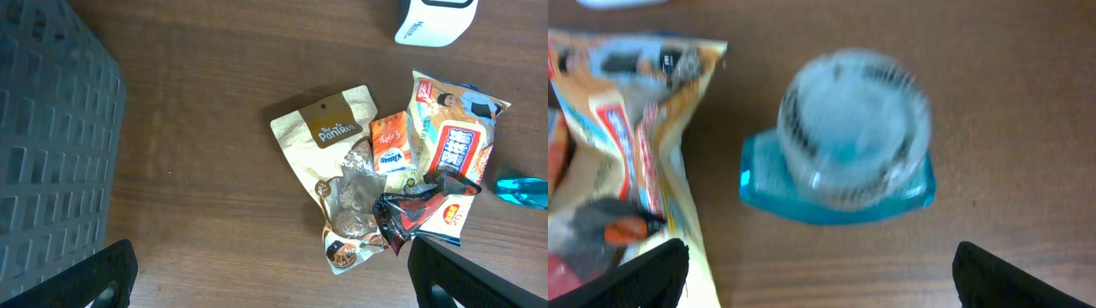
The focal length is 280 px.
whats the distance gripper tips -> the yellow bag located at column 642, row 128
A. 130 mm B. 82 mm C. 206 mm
A. 130 mm
